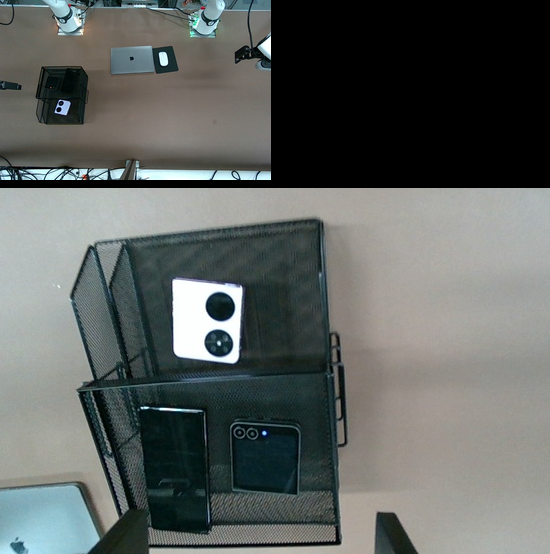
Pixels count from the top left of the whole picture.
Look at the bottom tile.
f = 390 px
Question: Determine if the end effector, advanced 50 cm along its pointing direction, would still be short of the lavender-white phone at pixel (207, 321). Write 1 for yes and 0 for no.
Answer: 0

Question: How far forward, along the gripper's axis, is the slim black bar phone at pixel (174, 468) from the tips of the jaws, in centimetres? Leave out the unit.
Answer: 25.2

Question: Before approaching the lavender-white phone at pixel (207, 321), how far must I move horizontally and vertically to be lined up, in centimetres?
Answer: 7.6 to the left; 9.3 up

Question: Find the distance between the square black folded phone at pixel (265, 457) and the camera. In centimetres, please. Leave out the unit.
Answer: 40.1

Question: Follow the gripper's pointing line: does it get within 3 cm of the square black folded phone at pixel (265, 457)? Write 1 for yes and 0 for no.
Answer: 0

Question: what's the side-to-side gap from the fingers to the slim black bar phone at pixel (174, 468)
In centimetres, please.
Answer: 11.3 to the left

